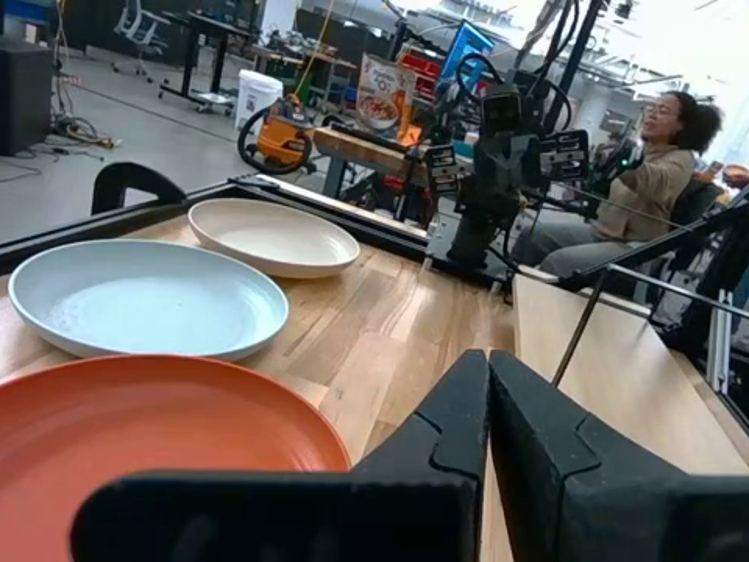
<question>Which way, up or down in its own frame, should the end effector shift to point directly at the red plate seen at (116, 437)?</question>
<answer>down</answer>
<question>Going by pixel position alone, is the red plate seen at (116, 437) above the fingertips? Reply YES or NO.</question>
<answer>NO</answer>
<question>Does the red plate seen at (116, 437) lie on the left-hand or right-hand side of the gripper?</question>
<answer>left</answer>
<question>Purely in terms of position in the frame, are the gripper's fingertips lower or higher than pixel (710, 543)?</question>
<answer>higher</answer>
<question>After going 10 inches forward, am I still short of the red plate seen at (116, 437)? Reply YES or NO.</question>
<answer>NO</answer>
